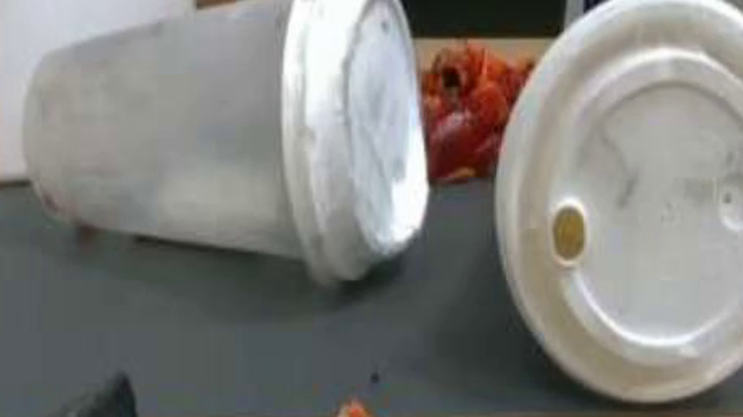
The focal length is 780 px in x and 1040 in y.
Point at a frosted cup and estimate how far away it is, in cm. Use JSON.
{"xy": [253, 126], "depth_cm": 25.9}
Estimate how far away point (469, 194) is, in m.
0.382
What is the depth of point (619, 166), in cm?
21.3
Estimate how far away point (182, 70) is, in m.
0.279
